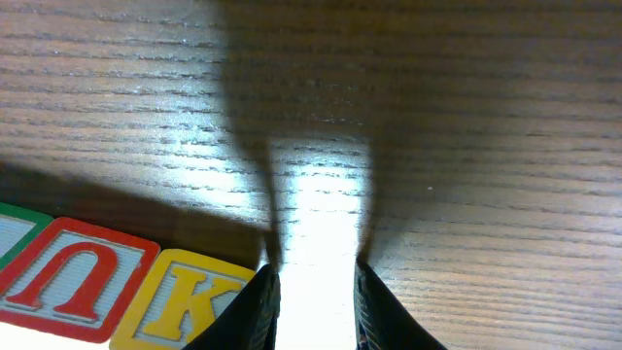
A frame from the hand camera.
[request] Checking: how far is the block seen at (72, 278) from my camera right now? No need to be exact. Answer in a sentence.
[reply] Judging by eye, the block seen at (72, 278) is 3 inches from the camera.
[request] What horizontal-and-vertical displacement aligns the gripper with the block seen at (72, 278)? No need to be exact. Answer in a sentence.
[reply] For a straight-on approach to the block seen at (72, 278), shift the end effector 2 inches left and 1 inch up.
